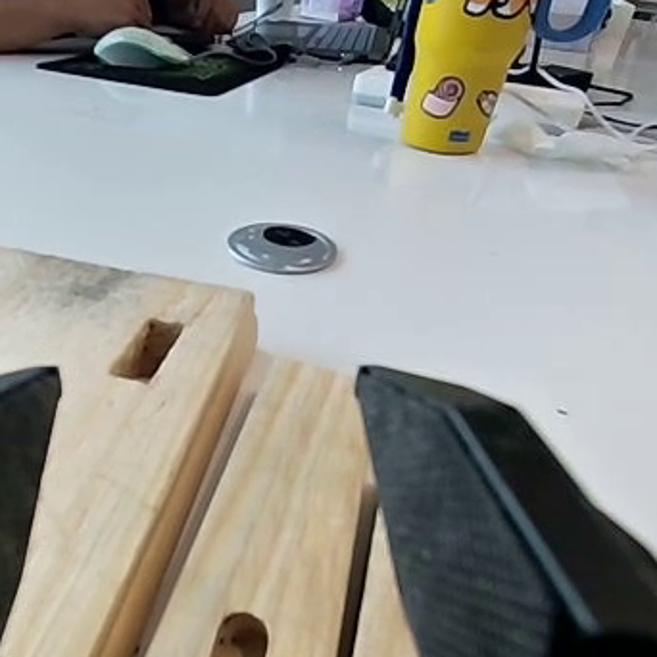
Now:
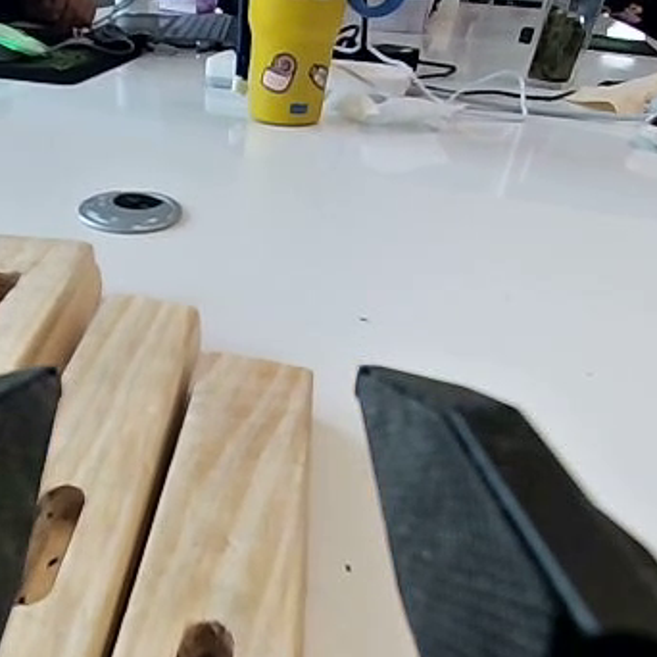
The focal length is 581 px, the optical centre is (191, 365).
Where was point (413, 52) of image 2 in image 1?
[584, 76]
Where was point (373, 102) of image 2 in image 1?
[547, 134]
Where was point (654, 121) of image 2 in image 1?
out of view
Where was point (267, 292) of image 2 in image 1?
[440, 362]
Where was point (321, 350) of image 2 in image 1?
hidden
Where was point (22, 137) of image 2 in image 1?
[166, 153]
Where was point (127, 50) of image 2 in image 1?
[269, 61]
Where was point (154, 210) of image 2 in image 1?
[307, 248]
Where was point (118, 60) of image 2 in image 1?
[259, 71]
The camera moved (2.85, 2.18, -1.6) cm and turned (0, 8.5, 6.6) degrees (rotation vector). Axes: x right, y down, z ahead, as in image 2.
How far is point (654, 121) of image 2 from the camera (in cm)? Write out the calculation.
Match in image 1: out of view, so can't triangulate
Depth ≈ 50.6 cm
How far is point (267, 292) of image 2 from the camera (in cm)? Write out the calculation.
Match in image 1: (440, 362)
Lens distortion: small
With the camera's turn undone = (440, 362) rotated by (0, -8.5, -6.6) degrees = (342, 340)
Shift in x = 342 − 267 = 75 px
Pixels from centre = 342 − 191 = 151 px
Depth = (focal length × move right − pixels from centre × move ahead) ÷ shift = (581 × 2.85 − 151 × (-1.6)) ÷ 75 = (1655.85 − (-241.6)) ÷ 75 = 1897.45 ÷ 75 = 25.3 cm
